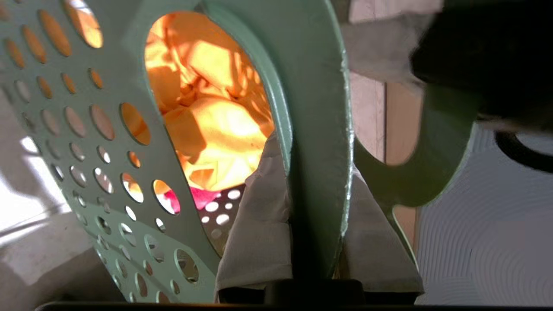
What is the distance between the surface at <37, 279> and the surface at <46, 271>, measured point to point? (in centimeters)
=> 1.2 cm
What's the length of the vector from the surface at <69, 260> to the surface at <17, 286>?
A: 11.9 cm
B: 8.2 cm
C: 5.6 cm
=> C
Distance of the surface at <65, 248> from the lens?
A: 22.4 cm
B: 65.0 cm
C: 110.8 cm
D: 38.1 cm
=> D
Is it more than 27 cm from the camera to the surface at <52, 222>?
A: No
B: Yes
=> B
Depth estimate for the surface at <37, 279>, please.
A: 17.5 cm
B: 4.0 cm
C: 8.4 cm
D: 36.5 cm
=> D
What's the 3D distance the surface at <65, 248> to the surface at <52, 222>?
A: 15.2 cm
B: 6.3 cm
C: 4.1 cm
D: 9.8 cm
=> C
Depth reading at the surface at <46, 271>?
A: 56.6 cm
B: 86.6 cm
C: 37.0 cm
D: 24.2 cm
=> C
